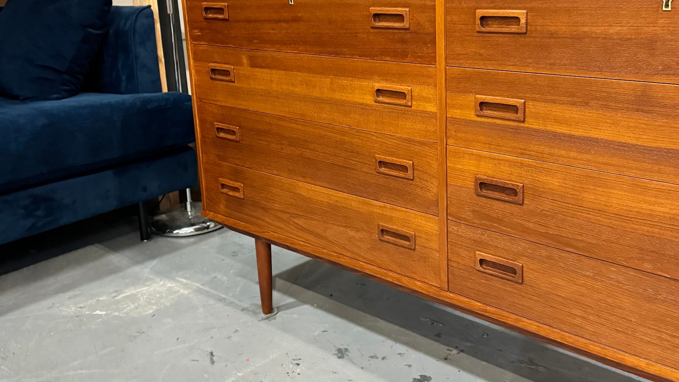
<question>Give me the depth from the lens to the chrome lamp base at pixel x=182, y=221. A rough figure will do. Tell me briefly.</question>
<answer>3.7 m or so.</answer>
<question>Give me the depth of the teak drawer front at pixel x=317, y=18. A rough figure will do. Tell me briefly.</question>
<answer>2.7 m or so.</answer>
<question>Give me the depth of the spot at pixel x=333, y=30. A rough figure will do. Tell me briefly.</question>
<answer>2.7 m or so.</answer>
